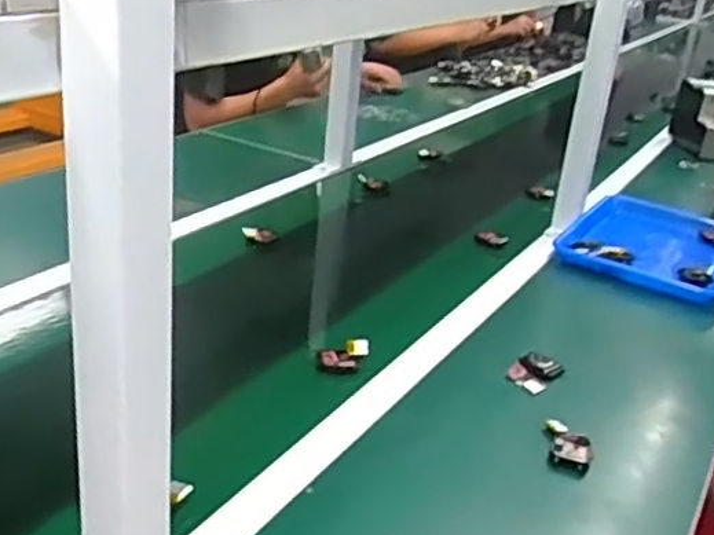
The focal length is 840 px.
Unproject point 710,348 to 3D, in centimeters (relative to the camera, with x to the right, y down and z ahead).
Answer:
(43.5, 10.0, 102.5)

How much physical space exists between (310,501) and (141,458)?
0.223 metres

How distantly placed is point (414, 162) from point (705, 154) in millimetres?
588

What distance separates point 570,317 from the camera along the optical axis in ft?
3.559

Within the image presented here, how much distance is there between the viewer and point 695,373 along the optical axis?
1008 mm

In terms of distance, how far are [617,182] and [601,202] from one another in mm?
148

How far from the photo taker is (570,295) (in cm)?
110.8

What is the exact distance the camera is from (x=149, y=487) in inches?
20.43

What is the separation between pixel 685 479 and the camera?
765 mm

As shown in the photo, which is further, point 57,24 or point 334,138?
point 334,138

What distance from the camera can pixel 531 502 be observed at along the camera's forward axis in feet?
2.295

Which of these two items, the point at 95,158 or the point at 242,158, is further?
the point at 242,158

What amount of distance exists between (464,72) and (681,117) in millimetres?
590

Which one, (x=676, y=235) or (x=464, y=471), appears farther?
(x=676, y=235)

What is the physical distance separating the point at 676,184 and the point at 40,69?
57.79 inches

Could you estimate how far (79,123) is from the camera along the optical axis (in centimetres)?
42.2

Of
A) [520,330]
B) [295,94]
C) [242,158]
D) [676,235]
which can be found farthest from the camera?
[295,94]

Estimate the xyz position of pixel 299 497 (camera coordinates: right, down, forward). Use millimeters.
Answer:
(-47, 189, 691)

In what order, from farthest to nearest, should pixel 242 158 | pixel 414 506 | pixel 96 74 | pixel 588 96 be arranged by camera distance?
1. pixel 242 158
2. pixel 588 96
3. pixel 414 506
4. pixel 96 74

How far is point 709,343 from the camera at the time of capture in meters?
1.027

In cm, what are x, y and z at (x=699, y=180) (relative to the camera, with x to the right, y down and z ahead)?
(63.9, -16.2, 155.2)

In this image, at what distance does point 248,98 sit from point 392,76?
0.416 meters

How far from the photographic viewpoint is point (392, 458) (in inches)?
28.70
